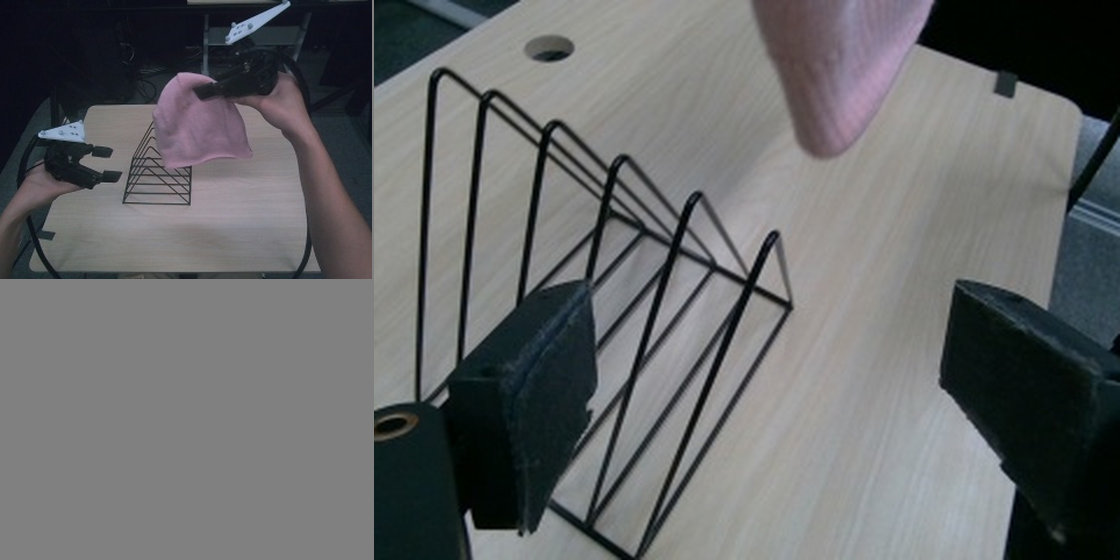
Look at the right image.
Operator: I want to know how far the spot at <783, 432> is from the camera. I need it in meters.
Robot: 0.32 m.
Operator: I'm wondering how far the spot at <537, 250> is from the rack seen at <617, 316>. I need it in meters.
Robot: 0.08 m.
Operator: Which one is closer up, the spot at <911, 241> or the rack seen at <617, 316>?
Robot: The rack seen at <617, 316>.
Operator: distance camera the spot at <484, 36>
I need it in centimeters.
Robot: 51 cm.
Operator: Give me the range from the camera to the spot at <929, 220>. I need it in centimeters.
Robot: 44 cm.
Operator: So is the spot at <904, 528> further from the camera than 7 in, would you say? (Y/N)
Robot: Y.
